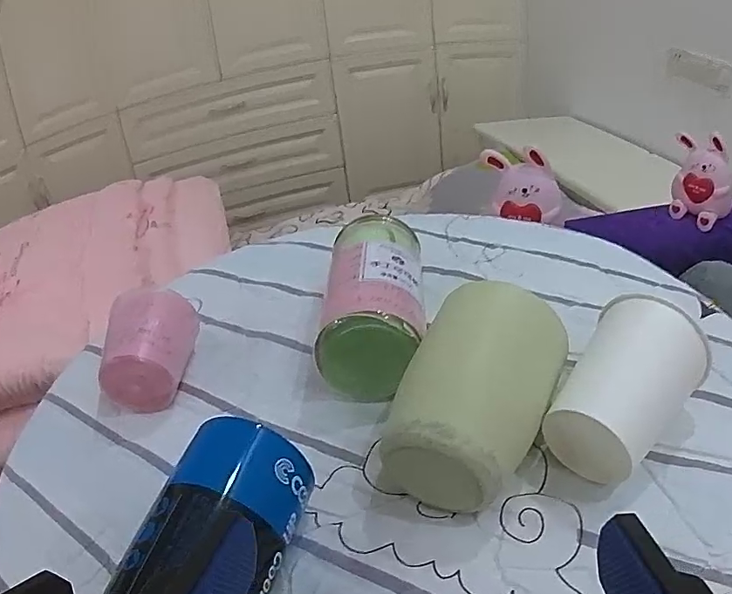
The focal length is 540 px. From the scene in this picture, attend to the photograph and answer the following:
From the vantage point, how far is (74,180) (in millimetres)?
1810

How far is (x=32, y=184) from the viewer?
1763 mm

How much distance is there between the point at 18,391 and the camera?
0.733 m

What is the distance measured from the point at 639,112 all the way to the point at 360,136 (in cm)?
102.6

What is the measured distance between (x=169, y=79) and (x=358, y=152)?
0.776m

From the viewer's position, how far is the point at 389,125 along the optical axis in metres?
2.029

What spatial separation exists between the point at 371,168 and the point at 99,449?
6.190 feet

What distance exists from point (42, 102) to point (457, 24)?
156.5 cm

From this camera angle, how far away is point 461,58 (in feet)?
6.410

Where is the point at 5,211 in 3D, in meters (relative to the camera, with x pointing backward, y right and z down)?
(-1.772, -1.423, -0.393)

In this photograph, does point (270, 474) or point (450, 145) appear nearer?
point (270, 474)

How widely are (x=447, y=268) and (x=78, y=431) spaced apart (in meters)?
0.314

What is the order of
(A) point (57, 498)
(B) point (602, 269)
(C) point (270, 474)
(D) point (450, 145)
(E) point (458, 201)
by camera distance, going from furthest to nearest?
1. (D) point (450, 145)
2. (E) point (458, 201)
3. (B) point (602, 269)
4. (A) point (57, 498)
5. (C) point (270, 474)

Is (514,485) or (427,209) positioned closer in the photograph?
(514,485)

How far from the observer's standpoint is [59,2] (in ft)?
4.871

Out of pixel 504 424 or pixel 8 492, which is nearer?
pixel 504 424

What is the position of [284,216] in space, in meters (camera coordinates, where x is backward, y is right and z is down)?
(-2.097, -0.320, -0.319)

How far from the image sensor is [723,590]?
0.575 ft

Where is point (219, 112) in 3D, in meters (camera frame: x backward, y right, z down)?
(-1.854, -0.541, -0.684)

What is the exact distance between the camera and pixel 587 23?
5.063 ft

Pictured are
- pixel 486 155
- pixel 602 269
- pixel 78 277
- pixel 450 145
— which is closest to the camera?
pixel 602 269

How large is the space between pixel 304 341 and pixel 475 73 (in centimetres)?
191.6

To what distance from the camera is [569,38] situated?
1.673 m
